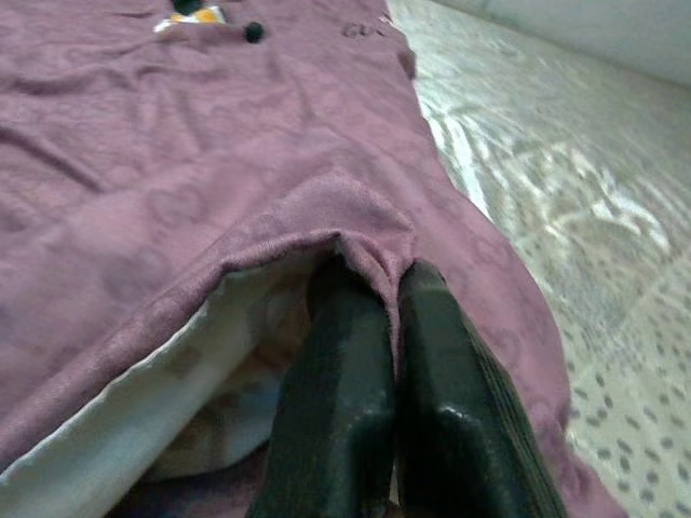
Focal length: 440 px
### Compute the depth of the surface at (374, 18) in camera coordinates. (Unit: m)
0.694 m

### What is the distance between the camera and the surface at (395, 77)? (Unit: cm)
51.0 cm

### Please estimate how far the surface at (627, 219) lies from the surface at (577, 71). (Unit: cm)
71.0 cm

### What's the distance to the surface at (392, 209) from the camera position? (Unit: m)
0.097 m

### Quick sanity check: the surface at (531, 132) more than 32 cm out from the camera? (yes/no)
yes

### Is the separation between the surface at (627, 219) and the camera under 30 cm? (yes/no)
no

